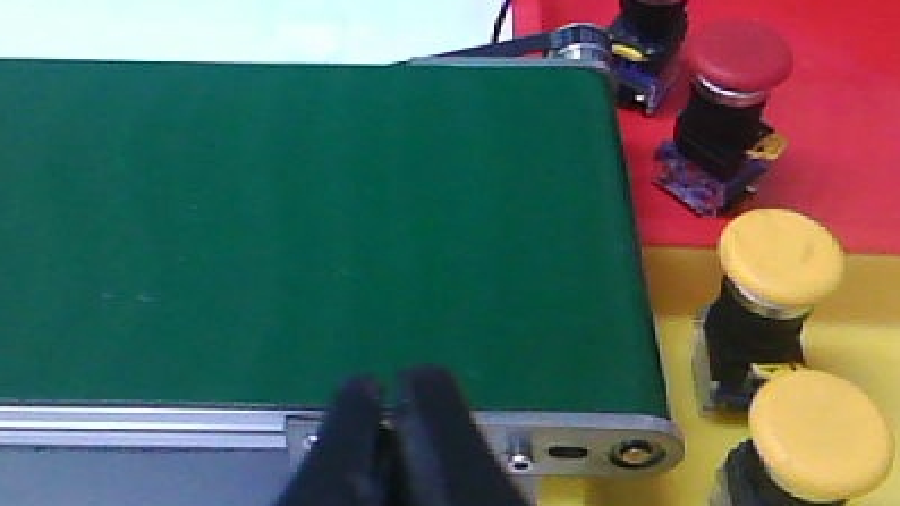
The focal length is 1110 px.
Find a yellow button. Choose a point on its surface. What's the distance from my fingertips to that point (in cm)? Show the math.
Where the fingertips would meet: at (417, 461), depth: about 11.7 cm
Yellow button: at (821, 436), depth: about 30.3 cm
Forward = object depth - fingertip depth = 30.3 - 11.7 = 18.6 cm
Right of the fingertips: about 11.4 cm
Down from the fingertips: about 4.4 cm
Straight-line distance = sqrt(forward^2 + right^2 + down^2) = sqrt(18.6^2 + 11.4^2 + 4.4^2) = 22.3 cm
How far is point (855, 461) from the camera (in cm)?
29.8
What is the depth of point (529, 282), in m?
0.351
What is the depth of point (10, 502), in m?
0.376
